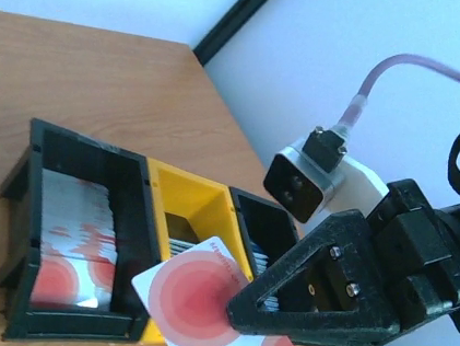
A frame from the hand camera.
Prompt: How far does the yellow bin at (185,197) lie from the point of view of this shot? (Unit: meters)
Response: 0.509 m

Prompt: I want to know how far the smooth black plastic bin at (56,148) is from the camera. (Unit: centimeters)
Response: 39.7 cm

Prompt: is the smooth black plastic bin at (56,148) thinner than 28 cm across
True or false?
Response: true

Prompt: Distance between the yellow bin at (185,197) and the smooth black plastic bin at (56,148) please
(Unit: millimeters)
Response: 164 mm

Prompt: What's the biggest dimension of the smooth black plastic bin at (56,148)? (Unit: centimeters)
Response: 18.4 cm

